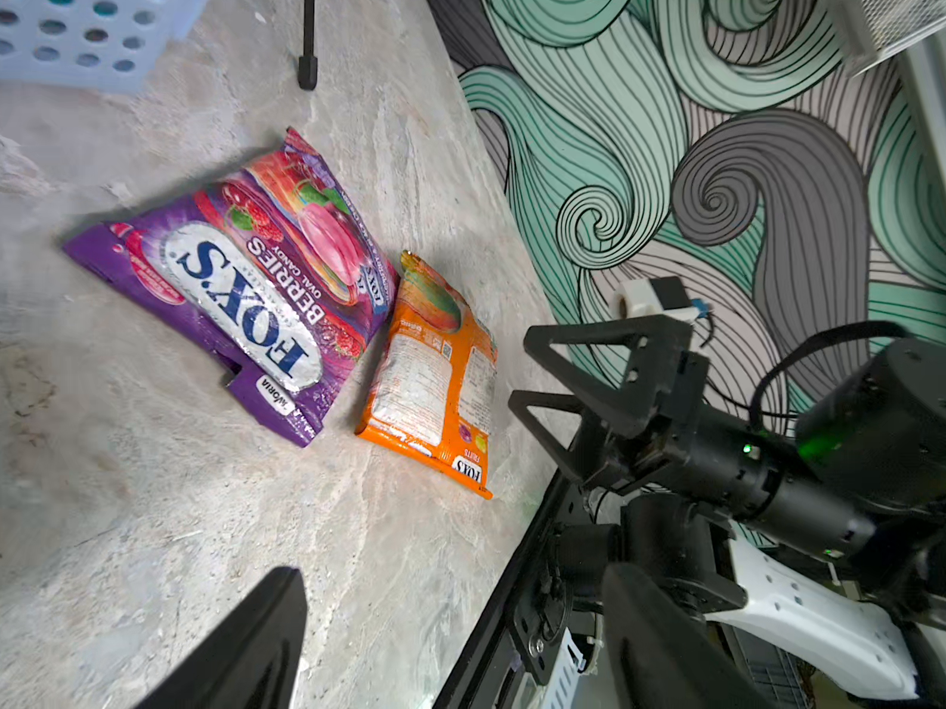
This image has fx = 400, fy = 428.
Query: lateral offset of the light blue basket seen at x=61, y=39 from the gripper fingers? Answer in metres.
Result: Left: 0.160 m
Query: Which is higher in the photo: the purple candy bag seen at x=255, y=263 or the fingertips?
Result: The purple candy bag seen at x=255, y=263
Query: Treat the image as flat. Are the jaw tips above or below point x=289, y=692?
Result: Above
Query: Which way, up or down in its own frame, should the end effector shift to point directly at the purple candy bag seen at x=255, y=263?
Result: Up
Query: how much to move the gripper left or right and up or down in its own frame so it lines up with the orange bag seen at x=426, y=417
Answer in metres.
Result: Left: 0.019 m, then down: 0.076 m
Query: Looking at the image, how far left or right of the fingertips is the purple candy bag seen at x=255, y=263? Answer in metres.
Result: Left: 0.106 m
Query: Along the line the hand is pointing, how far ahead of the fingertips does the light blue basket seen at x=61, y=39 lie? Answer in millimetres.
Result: 139 mm
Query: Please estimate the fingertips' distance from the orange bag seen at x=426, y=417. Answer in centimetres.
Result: 19.1 cm
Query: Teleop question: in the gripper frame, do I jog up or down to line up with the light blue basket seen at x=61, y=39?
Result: Up
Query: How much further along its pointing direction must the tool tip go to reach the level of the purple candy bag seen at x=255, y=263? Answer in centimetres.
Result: 15.1 cm
